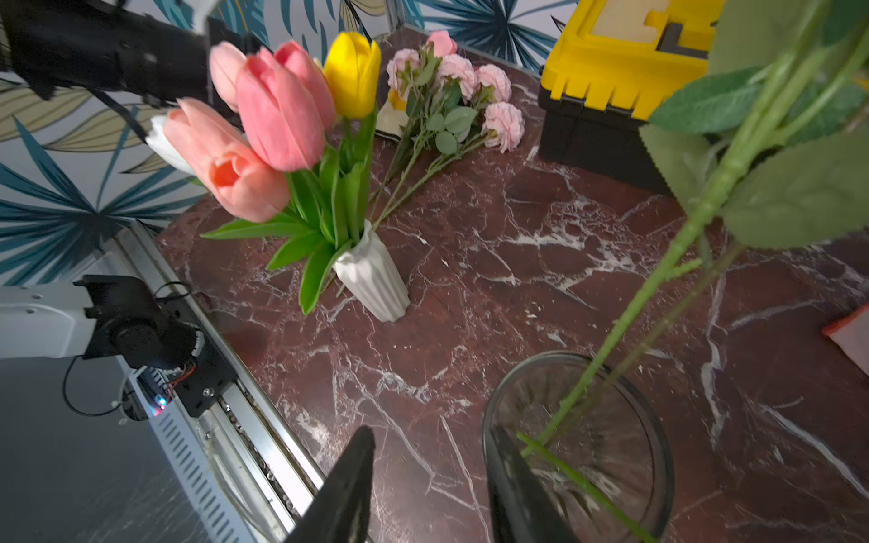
Pushing the white vase @ [366, 270] to the pink tulip @ [249, 187] moves it, in depth from the camera, closer
the white vase @ [366, 270] is the destination; in depth from the camera, the yellow tulip @ [351, 70] goes farther
the on-screen vertical direction for getting the yellow tulip @ [351, 70] to the pink tulip @ [249, 187] is down
Direction to move the gripper sideways, toward the white vase @ [366, 270]: left.
The gripper is, relative to the pink tulip @ [249, 187] in this image, on the right.
To line the yellow tulip @ [351, 70] up with the gripper, the robot's other arm would have to move it in this image to the right.
The yellow tulip @ [351, 70] is the target; the vertical direction the white vase @ [366, 270] needs to travel in the image is up.
